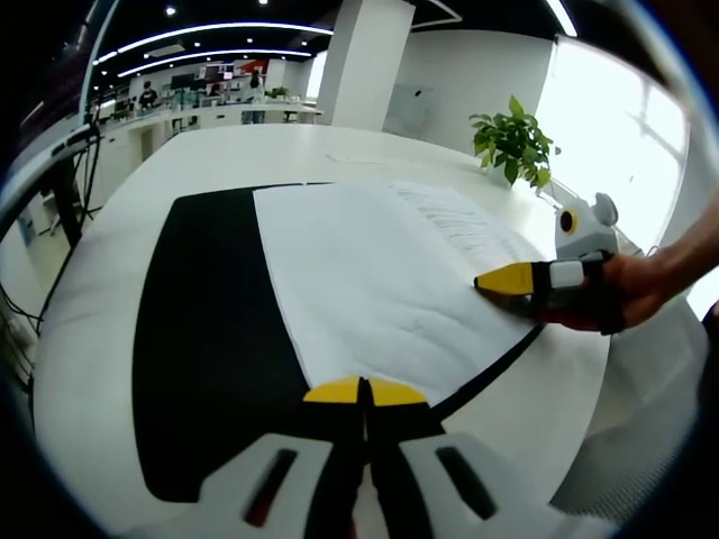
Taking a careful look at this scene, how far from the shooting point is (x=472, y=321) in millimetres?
167

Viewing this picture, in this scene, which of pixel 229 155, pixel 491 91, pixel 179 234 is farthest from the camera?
pixel 491 91

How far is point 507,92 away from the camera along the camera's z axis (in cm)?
168.5

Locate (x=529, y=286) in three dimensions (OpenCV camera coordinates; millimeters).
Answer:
(138, 14, 159)

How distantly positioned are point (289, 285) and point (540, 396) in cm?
21.6

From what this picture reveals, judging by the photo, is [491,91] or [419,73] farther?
[419,73]

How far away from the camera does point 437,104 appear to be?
2.447 m

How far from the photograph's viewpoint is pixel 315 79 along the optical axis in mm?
4875

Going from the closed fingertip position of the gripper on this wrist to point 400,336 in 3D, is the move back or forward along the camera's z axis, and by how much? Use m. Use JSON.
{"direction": "forward", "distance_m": 0.033}

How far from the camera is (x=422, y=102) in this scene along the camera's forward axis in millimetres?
2572

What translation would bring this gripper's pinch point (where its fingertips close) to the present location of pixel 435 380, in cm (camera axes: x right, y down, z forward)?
(4.1, 0.9, 1.2)

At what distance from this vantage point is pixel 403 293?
0.179 meters

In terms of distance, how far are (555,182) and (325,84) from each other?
2.869 meters

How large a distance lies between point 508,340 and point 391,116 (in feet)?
12.535

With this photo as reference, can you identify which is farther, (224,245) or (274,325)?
(224,245)

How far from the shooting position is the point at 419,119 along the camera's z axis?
271.6 cm

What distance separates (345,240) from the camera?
0.720 ft

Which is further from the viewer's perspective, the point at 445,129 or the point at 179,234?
the point at 445,129

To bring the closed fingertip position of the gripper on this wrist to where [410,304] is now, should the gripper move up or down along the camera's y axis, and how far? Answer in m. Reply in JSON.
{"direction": "up", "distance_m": 0.032}

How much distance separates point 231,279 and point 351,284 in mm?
91

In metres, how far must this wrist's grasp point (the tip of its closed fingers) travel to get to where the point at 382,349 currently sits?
0.026

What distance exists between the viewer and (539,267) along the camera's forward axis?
0.156 metres

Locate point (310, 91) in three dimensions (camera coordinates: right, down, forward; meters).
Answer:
(-1.405, -4.876, 5.035)

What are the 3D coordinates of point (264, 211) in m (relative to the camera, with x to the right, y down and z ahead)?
(-0.106, -0.063, 0.237)

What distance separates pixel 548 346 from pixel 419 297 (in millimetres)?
149

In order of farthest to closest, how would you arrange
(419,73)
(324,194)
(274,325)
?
1. (419,73)
2. (324,194)
3. (274,325)

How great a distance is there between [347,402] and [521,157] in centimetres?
95.5
